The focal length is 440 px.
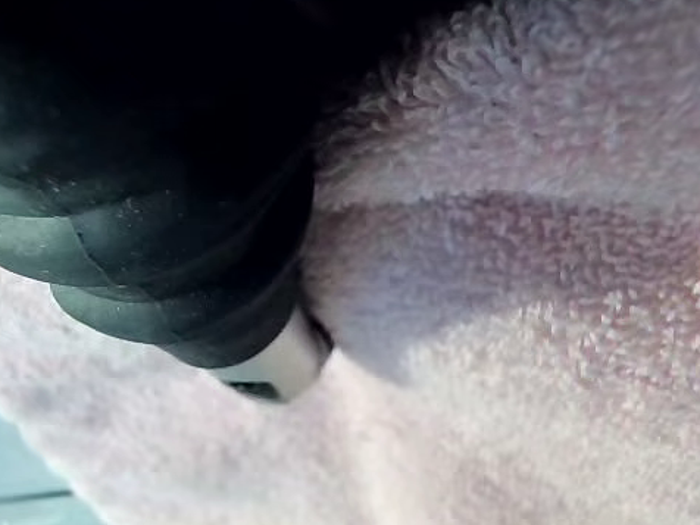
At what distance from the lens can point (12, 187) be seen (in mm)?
54

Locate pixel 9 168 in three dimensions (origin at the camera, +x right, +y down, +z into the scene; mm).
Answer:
(-39, -11, 50)

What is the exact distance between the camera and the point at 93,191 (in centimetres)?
5.7

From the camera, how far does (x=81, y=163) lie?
2.05 inches

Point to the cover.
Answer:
(490, 378)

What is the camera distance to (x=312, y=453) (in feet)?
0.445

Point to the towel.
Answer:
(536, 275)

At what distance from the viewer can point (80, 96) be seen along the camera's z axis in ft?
0.156

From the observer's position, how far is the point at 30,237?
0.194 feet

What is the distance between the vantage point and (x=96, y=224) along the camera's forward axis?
0.196ft

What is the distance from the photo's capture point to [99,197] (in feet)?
0.192
